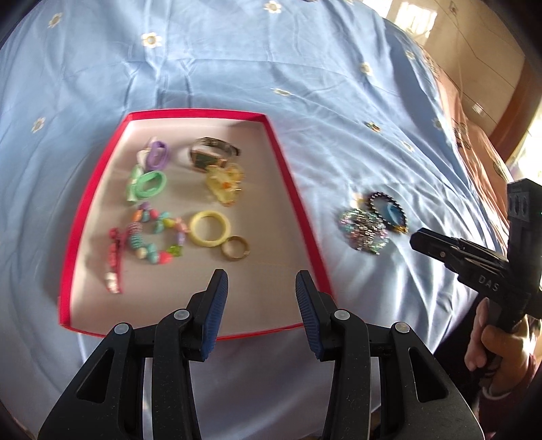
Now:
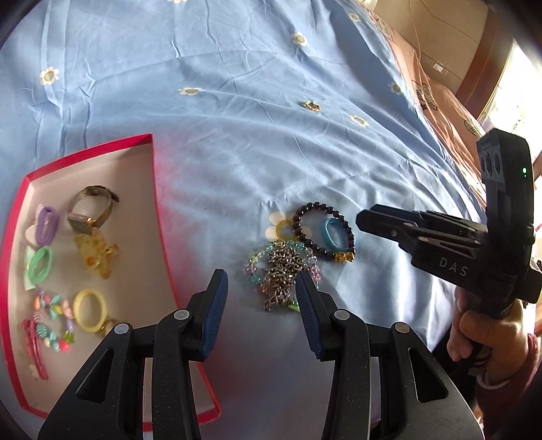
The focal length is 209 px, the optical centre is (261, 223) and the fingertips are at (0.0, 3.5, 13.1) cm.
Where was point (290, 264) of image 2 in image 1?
[369, 225]
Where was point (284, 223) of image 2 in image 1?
[361, 200]
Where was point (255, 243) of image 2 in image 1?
[345, 207]
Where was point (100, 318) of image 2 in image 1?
[222, 235]
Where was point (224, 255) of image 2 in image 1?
[327, 209]
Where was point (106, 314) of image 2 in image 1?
[229, 233]
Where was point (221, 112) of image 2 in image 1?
[311, 115]
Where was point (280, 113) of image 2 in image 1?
[354, 127]
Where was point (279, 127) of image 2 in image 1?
[355, 137]
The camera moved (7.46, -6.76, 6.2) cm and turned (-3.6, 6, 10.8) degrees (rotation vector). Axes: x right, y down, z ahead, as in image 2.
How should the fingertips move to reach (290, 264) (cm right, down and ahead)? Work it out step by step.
Same point in image 1: (369, 225)
Lens distortion: small
Without the rotation = (369, 225) rotated by (3.6, -6, -10.8) degrees = (340, 195)
Shift in y = 195 - 264 = -69 px
Pixels from centre = 195 - 223 = -28 px
Depth = (focal length × move down - pixels from centre × move ahead) / shift = (209 × (-6.76) - (-28) × 6.2) / (-69) = (-1412.84 - (-173.6)) / (-69) = -1239.24 / (-69) = 18.0 cm
Right of the camera ≈ 2.5 cm
Down from the camera ≈ 3.7 cm
Offset = (right, down, depth) - fingertips = (2.5, 3.7, 18.0) - (0.0, 3.5, 13.1) = (2.5, 0.2, 4.9) cm
Between the fingers? no
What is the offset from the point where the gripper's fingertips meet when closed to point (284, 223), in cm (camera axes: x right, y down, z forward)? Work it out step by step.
Same point in image 1: (361, 200)
Lens distortion: too large to triangulate
Estimated depth ≈ 19.7 cm
Right of the camera = (x - centre x) × depth / focal length = (284 - 261) × 19.7 / 209 = 2.2 cm
Down from the camera = (y - centre y) × depth / focal length = (223 - 223) × 19.7 / 209 = 0.0 cm
Offset = (right, down, depth) - fingertips = (2.2, 0.0, 19.7) - (0.0, 3.5, 13.1) = (2.2, -3.5, 6.6) cm
Between the fingers? no
